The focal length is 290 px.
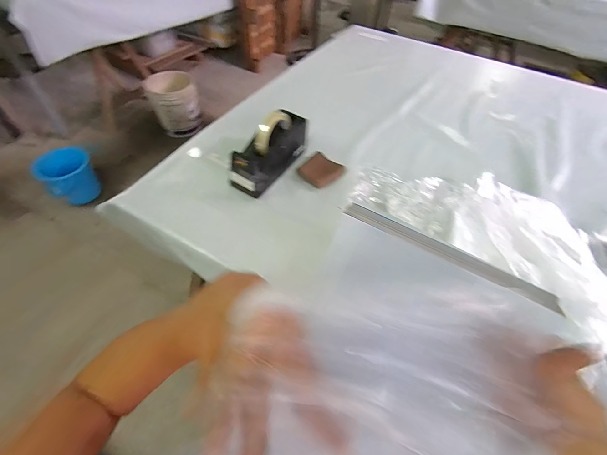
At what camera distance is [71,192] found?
1644 mm

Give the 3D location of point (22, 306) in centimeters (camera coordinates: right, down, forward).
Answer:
(-139.0, 39.1, 144.0)

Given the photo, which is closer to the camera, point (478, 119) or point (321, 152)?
point (321, 152)

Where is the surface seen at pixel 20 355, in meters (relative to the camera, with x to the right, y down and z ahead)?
(-1.315, 0.593, 1.351)

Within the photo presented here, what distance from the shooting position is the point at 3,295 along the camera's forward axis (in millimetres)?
1491

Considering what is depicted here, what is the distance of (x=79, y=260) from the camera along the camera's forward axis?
1.48 metres

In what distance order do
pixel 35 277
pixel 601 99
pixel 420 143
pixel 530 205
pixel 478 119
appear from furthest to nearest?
pixel 35 277 → pixel 601 99 → pixel 478 119 → pixel 420 143 → pixel 530 205

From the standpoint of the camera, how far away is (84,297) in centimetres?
150.3

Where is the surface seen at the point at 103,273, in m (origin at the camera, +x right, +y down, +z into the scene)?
(-1.051, 0.243, 1.529)

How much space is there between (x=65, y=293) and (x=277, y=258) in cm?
151.1

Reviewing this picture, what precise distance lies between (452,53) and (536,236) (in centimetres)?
99.5

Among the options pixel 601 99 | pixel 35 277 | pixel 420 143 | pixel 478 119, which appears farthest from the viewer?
pixel 35 277

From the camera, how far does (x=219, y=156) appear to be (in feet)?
2.29

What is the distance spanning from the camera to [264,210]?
600 mm

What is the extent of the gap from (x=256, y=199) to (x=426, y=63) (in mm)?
969

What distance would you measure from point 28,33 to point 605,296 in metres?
2.43

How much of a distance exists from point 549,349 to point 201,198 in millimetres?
576

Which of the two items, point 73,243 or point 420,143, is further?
point 73,243

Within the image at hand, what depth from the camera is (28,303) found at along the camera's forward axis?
144.5 cm

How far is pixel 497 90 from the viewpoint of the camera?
41.84 inches

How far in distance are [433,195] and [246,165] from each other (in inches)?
15.54

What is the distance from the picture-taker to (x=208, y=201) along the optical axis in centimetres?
60.4

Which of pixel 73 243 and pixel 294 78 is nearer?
pixel 294 78
